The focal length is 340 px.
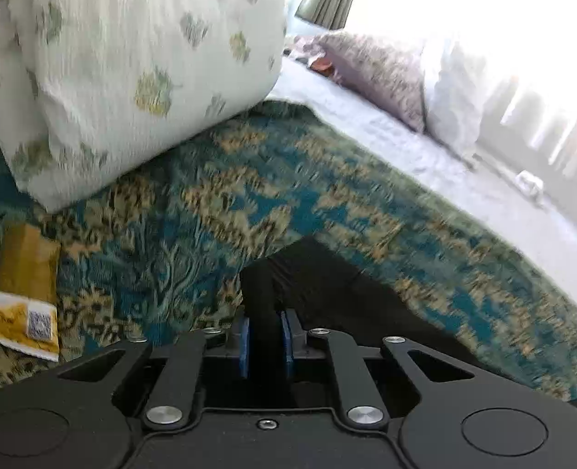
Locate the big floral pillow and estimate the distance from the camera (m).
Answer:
(130,58), 0.224 m

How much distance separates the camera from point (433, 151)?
0.81 meters

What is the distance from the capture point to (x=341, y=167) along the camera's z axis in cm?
46.6

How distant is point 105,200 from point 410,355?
250mm

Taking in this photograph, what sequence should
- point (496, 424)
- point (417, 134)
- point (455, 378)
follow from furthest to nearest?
point (417, 134) → point (455, 378) → point (496, 424)

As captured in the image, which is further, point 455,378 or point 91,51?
point 91,51

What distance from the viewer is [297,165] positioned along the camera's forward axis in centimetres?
42.4

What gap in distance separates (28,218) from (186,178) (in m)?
0.15

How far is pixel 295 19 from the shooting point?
1.41 meters

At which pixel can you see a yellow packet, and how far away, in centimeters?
(23,291), 14.0 centimeters

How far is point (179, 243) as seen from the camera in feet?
0.81

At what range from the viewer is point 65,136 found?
0.19 meters

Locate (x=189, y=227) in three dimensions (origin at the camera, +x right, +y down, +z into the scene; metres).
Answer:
(-0.078, -0.005, 0.264)

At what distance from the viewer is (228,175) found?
34.9 centimetres

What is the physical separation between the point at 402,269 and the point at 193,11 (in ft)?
1.12

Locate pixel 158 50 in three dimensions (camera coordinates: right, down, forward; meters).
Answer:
(-0.110, -0.158, 0.248)

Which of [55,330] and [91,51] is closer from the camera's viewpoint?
[55,330]

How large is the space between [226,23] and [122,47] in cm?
16.5

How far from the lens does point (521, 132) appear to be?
128.3cm
